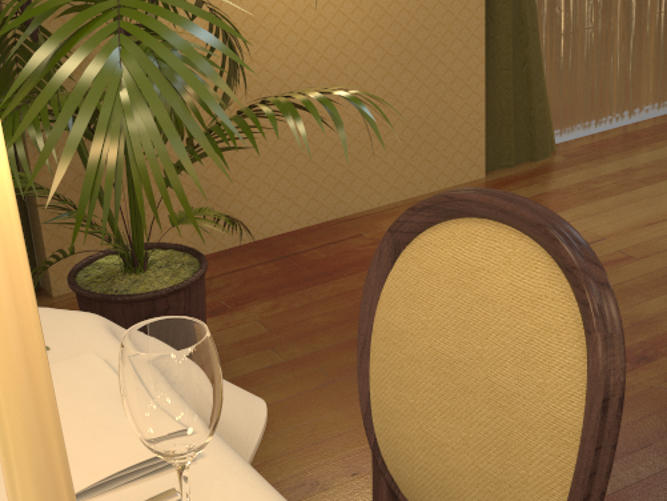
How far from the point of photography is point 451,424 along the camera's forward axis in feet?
4.53

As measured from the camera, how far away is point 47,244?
348 cm

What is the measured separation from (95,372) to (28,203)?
2.24 metres

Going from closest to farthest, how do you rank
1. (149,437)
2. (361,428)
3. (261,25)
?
(149,437), (361,428), (261,25)

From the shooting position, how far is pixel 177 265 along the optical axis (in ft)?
9.70

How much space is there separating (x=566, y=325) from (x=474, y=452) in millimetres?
208

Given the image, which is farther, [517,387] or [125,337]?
[517,387]

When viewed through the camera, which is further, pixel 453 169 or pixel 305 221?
pixel 453 169

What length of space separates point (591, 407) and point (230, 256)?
2.64 m

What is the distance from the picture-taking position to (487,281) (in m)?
1.33

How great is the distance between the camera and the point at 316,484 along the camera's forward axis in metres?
2.52

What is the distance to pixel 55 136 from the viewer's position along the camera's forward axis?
2.01 m

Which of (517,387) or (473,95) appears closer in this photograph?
(517,387)

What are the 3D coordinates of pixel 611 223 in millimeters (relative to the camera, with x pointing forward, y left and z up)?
(3827, -888, 85)

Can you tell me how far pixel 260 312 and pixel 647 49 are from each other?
7.48 ft

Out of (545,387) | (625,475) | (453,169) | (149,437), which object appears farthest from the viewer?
(453,169)

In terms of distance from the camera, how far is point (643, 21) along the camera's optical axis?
4751 millimetres

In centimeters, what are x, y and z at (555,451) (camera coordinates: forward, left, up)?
(124, -23, -21)

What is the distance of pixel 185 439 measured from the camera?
0.97 meters

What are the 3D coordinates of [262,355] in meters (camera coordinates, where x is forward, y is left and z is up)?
(3.10, 0.19, -0.28)

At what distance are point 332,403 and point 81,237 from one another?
3.61ft

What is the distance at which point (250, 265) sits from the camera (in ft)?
12.0

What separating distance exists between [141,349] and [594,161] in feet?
11.8
